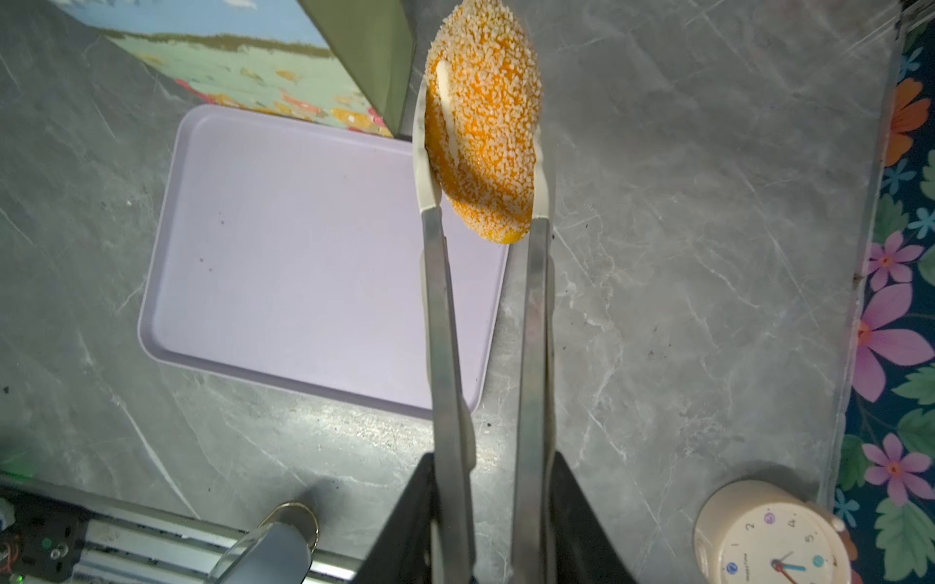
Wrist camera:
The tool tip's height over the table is two hundred sixty-four millimetres.
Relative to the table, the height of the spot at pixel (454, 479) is two hundred eighty-two millimetres.
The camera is three hundred sixty millimetres above the table.
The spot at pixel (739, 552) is thirty-six millimetres above the table.
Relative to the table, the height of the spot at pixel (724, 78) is zero millimetres.
